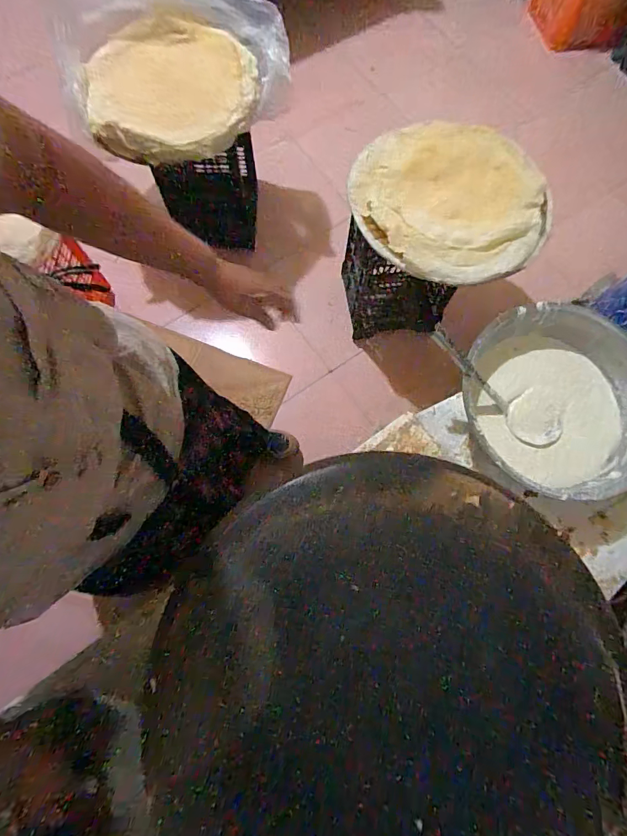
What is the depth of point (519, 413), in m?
0.77
